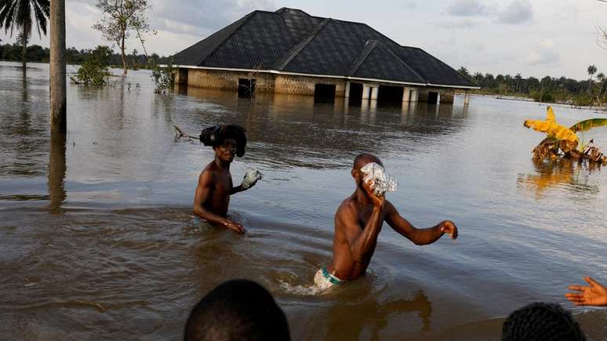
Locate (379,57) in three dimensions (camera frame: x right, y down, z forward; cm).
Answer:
(472, -696, 3356)

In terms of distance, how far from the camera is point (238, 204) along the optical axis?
20.7 feet

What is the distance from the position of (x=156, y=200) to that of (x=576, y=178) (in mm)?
7714

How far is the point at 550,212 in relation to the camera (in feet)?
22.8

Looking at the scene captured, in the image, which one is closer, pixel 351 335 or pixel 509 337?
pixel 509 337

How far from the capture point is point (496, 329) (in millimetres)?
3465

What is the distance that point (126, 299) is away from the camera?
3.62 m

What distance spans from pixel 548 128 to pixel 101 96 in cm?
1684

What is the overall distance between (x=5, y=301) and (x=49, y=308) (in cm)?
31

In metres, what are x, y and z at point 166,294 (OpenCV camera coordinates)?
(-0.94, 0.85, 3.75)

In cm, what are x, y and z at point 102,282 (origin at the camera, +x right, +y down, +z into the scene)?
(-142, 79, 386)

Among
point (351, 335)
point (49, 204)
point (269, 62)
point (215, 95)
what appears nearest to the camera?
point (351, 335)

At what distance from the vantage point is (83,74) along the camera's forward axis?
27688 millimetres

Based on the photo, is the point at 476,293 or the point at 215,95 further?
the point at 215,95

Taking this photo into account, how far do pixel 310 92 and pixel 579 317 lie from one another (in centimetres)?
2845

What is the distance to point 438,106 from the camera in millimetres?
33062

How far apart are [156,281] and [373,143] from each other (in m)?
9.50

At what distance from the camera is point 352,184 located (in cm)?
781

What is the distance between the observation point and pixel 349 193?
730 cm

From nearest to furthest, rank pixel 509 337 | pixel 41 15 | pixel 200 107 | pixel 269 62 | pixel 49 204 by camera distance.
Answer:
1. pixel 509 337
2. pixel 49 204
3. pixel 200 107
4. pixel 269 62
5. pixel 41 15

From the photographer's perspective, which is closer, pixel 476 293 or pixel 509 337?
pixel 509 337

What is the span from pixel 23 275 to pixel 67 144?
605cm

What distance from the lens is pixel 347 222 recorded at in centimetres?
359
